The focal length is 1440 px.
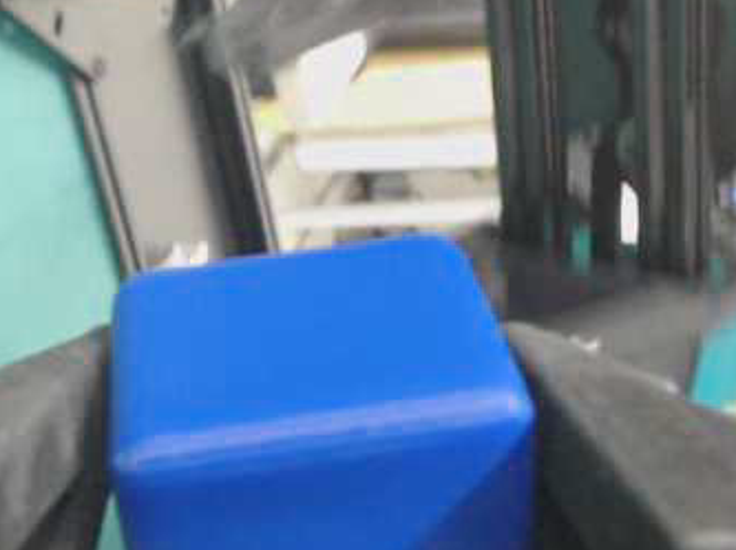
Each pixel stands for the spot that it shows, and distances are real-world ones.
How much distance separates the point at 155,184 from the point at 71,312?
0.094 metres

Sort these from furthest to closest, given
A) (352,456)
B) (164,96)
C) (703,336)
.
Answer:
1. (164,96)
2. (703,336)
3. (352,456)

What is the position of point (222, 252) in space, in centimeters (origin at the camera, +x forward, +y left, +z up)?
(80.8, 8.2, 1.2)

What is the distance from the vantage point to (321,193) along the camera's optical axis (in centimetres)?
209.0

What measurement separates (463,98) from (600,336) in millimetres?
1733

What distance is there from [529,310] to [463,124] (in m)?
1.736

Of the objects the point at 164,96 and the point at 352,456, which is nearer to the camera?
the point at 352,456

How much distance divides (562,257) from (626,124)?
2.6cm

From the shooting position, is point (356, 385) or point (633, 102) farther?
point (633, 102)

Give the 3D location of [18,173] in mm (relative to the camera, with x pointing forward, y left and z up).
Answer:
(622, 152, 44)

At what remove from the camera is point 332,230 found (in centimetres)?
196.2

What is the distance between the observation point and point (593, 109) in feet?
0.821

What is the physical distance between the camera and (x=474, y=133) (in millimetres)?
1955

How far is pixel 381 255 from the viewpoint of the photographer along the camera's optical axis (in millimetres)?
154

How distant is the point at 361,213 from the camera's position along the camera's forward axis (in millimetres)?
1873

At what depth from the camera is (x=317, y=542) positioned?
132mm

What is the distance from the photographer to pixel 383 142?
6.497 ft

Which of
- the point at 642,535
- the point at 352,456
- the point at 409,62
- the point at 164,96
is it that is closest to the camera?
the point at 642,535

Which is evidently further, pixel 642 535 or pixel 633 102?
pixel 633 102

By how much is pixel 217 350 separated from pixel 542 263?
0.394 ft

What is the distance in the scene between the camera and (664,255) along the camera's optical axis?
9.49 inches

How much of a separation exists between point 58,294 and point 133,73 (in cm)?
12.0

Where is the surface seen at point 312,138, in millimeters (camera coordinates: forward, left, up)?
(1997, 77, 190)
